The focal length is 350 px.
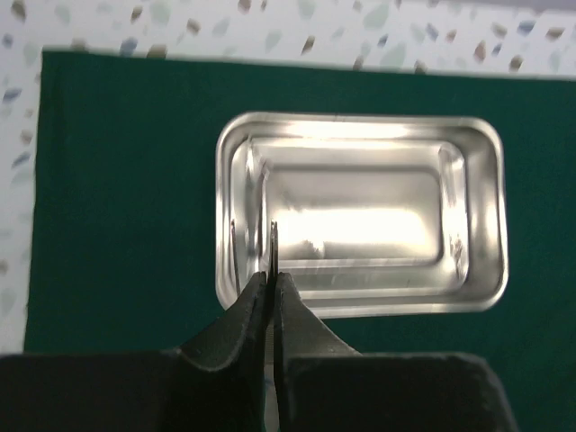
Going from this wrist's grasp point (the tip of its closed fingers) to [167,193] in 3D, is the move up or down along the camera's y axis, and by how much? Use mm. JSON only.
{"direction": "up", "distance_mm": 46}

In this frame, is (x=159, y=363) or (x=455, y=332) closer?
(x=159, y=363)

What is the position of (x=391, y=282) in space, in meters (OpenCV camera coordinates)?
(0.090, 0.058, 0.323)

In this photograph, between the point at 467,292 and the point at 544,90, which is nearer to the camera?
the point at 467,292

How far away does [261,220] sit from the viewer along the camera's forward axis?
1.037 ft

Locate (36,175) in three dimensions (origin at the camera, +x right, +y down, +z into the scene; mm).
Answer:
(-223, -38, 300)

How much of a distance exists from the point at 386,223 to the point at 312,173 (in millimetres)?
83

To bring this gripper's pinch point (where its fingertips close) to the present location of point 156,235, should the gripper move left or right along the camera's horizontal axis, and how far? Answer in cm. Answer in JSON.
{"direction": "left", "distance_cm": 11.2}

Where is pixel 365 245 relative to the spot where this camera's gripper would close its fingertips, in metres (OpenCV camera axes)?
(0.075, 0.000, 0.176)

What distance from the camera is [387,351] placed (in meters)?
0.32

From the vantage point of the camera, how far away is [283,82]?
0.33m

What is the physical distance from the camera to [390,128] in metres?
0.31

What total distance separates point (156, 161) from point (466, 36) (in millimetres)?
329

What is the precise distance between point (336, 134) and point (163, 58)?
0.17 meters

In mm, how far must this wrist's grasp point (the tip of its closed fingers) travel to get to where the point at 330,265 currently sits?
176

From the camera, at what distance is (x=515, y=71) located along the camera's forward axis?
0.35m

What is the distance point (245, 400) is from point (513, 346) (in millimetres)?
360

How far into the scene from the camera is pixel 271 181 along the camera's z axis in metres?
0.32

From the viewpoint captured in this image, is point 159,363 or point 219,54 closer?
point 159,363

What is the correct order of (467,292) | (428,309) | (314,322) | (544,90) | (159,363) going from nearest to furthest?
(159,363) < (314,322) < (428,309) < (467,292) < (544,90)

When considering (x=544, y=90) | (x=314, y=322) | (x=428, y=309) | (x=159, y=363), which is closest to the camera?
(x=159, y=363)

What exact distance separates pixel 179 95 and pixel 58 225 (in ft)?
0.51

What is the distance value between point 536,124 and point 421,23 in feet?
0.51

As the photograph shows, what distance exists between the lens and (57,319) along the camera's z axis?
0.29 metres

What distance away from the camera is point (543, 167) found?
0.35 meters

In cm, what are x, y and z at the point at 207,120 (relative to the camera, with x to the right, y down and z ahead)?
(-7.8, -9.0, 31.8)

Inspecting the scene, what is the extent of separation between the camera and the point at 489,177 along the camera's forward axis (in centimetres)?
32.3
